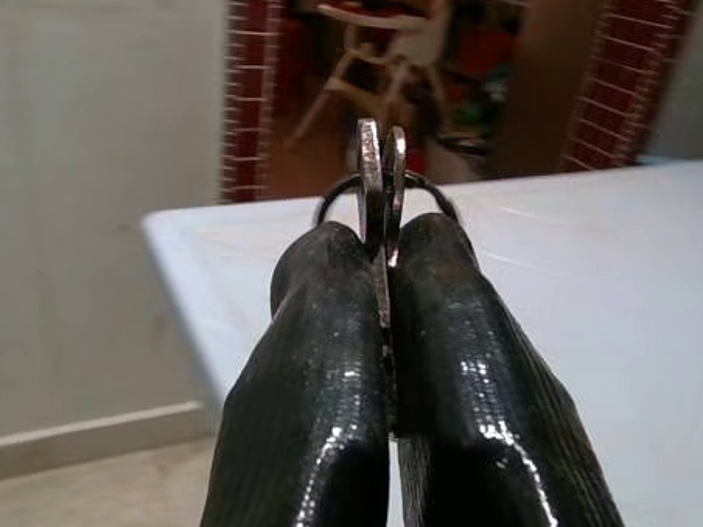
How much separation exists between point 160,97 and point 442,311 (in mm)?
923

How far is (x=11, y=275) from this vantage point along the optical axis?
0.937 meters

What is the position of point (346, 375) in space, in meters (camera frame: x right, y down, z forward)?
(-0.001, 0.011, 0.063)

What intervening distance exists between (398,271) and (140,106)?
90.9 cm

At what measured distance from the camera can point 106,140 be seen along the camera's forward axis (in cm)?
90.8

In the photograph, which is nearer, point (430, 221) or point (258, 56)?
point (430, 221)

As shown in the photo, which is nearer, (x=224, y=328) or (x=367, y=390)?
(x=367, y=390)

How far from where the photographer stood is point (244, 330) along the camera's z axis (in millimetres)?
380

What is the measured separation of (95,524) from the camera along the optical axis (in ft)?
3.408

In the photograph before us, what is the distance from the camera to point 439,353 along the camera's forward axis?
67mm

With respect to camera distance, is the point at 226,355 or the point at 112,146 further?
the point at 112,146

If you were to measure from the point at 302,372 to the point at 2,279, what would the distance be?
3.327ft

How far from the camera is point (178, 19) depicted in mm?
873

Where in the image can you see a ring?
[380, 177]

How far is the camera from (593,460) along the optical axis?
0.063 m

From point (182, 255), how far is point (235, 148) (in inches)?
21.80

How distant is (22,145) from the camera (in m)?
0.867

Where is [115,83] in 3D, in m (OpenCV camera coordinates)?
(-0.339, -0.259, 0.878)
